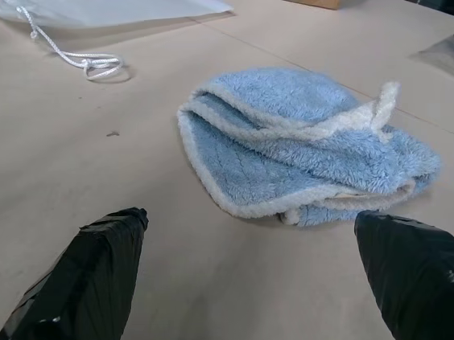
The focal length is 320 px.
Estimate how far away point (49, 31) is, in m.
0.29
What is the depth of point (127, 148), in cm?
19.9
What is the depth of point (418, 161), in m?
0.18
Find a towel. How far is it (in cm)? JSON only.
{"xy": [281, 141], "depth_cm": 18.1}
